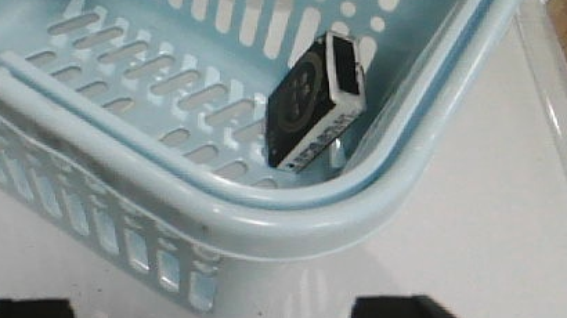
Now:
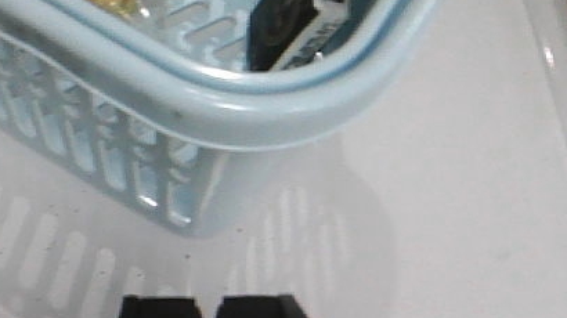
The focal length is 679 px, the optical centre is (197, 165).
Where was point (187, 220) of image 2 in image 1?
[208, 305]
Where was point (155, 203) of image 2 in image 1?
[177, 286]
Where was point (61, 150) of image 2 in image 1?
[86, 231]
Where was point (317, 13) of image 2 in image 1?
[333, 105]
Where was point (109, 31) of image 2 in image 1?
[140, 145]
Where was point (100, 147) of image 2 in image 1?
[125, 233]
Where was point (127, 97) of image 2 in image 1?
[156, 208]
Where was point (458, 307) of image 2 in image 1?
out of view
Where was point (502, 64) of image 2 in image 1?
[516, 148]
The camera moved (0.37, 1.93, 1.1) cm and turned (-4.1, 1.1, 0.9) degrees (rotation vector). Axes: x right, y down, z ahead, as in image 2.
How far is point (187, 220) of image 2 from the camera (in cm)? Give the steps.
In image 1: (208, 305)
Lens distortion: small
With the camera's turn undone = (208, 305) rotated by (4.1, -1.1, -0.9) degrees = (197, 255)
Disparity in y = 255 - 220 = 35 px
Pixels from centre = 255 - 165 = 90 px
Depth = (focal length * move down - pixels from centre * move ahead) / disparity = (679 * 1.93 - 90 * 1.1) / 35 = (1310.47 - 99) / 35 = 1211.47 / 35 = 34.6 cm
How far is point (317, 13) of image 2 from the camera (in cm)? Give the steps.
In image 1: (333, 105)
Lens distortion: small
With the camera's turn undone = (333, 105) rotated by (4.1, -1.1, -0.9) degrees = (319, 54)
Disparity in y = 54 - 13 = 41 px
Pixels from centre = 54 - 165 = -111 px
Depth = (focal length * move down - pixels from centre * move ahead) / disparity = (679 * 1.93 - (-111) * 1.1) / 41 = (1310.47 - (-122.1)) / 41 = 1432.57 / 41 = 34.9 cm
